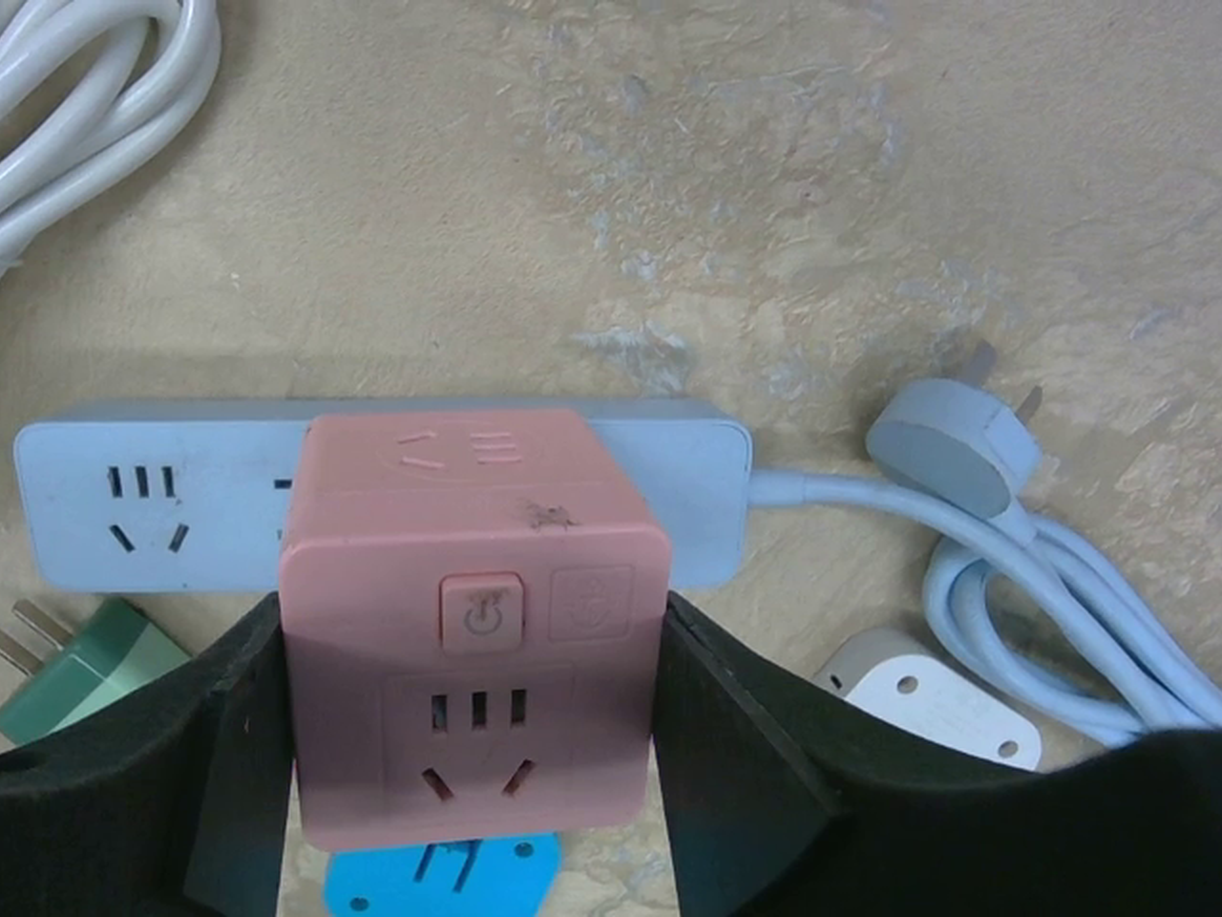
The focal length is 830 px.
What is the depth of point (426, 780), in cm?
12.8
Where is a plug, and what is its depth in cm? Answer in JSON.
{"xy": [951, 447], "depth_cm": 19.2}
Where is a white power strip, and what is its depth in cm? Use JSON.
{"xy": [153, 478], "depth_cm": 19.4}
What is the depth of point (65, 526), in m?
0.197
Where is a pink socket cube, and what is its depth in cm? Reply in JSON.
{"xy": [474, 553], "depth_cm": 11.5}
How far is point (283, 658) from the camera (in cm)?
11.9
